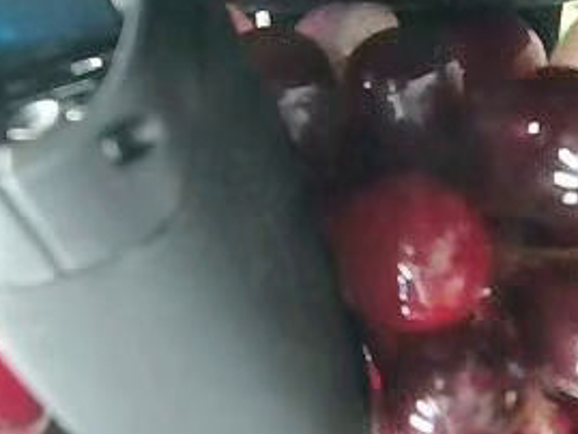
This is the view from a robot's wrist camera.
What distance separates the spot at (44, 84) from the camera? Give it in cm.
The distance between the lens and the spot at (44, 84) is 5.6 cm.
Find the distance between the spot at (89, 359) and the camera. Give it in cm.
The spot at (89, 359) sits 6.4 cm from the camera.
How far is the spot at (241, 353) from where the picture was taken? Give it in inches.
From the viewpoint of this photo, the spot at (241, 353) is 2.7 in away.
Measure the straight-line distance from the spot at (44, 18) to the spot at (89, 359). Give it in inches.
The spot at (44, 18) and the spot at (89, 359) sit about 1.3 in from each other.
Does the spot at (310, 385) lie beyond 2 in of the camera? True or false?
True.
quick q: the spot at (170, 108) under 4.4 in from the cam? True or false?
True.
